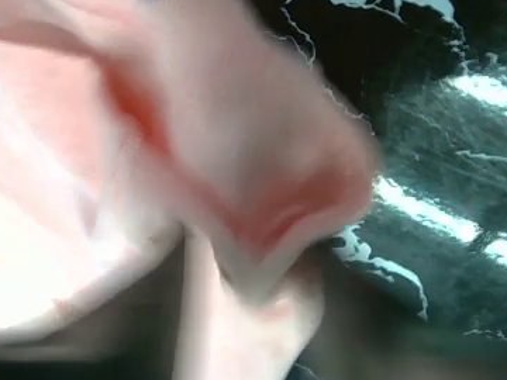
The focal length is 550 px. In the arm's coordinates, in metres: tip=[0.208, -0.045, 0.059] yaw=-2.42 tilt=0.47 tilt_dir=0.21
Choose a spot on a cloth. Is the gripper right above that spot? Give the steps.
Cloth: at (26, 109)
Going straight down, the gripper lands at: (313, 139)
Gap right in the image: about -0.114 m
Gap up in the image: about -0.007 m, ignoring height (the point only appears above the landing spot because of the viewpoint)
Image right, in the arm's axes = (cos(yaw), sin(yaw)) = (cos(-2.42), sin(-2.42)) = (-0.751, -0.661)
Image up, in the arm's axes = (-sin(yaw), cos(yaw)) = (0.661, -0.751)
Move = gap right * image right + gap up * image up = -0.114 * (-0.751, -0.661) + (-0.007) * (0.661, -0.751) = (0.081, 0.081) m
New position = tip + move = (0.208, -0.045) + (0.081, 0.081) = (0.289, 0.036) m
Distance to move = sqrt(0.081^2 + 0.081^2) = 0.115 m
Lined up (within 0.02 m)? 0.115 >= 0.02, so no
